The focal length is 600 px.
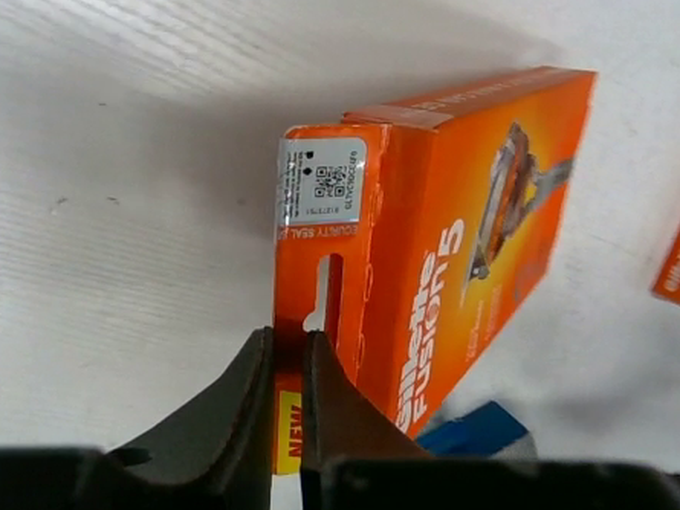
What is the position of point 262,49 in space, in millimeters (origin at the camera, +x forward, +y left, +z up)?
(238, 31, 81)

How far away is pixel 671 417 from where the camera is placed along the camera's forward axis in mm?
411

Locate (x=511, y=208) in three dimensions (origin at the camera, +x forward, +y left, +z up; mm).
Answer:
(204, -57, 15)

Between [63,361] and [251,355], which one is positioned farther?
[63,361]

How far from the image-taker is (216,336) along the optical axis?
0.876 ft

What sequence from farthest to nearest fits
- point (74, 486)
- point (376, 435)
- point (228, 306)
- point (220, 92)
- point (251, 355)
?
point (228, 306), point (220, 92), point (251, 355), point (376, 435), point (74, 486)

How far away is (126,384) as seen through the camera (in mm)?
258

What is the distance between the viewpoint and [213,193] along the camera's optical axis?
0.248 meters

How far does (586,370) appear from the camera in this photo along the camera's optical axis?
364mm

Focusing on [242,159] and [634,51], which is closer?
[242,159]

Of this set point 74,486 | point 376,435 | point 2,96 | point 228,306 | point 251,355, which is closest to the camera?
point 74,486

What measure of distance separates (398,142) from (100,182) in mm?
140

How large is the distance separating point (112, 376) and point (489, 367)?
198mm

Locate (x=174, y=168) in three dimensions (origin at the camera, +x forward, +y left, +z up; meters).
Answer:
(0.239, 0.066, 0.034)

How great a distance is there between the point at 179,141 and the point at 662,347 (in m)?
0.322

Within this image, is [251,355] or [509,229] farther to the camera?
[509,229]

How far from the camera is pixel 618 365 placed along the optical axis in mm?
374

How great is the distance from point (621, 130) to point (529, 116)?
15.0 cm

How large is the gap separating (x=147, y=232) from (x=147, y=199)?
0.046 feet

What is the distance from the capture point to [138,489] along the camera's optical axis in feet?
0.124

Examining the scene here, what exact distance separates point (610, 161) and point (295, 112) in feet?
0.577

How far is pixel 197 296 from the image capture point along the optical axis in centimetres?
25.8

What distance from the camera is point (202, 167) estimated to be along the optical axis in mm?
243
